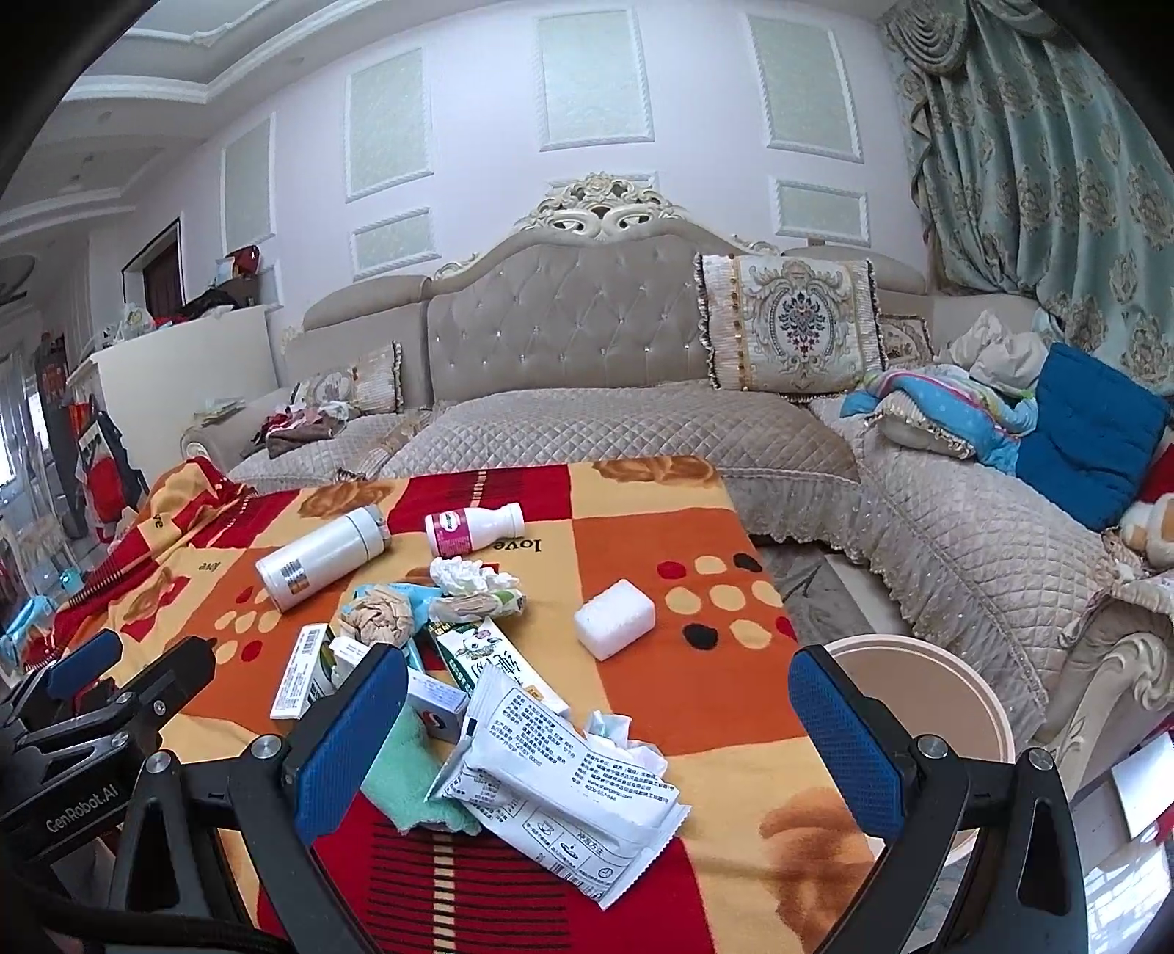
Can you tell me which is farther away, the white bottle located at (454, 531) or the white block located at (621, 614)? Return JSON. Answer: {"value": "white bottle"}
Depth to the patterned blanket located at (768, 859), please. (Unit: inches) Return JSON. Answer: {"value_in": 7.2}
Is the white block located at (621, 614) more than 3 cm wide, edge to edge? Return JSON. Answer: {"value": true}
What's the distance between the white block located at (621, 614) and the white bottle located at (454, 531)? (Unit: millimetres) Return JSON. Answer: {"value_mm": 221}
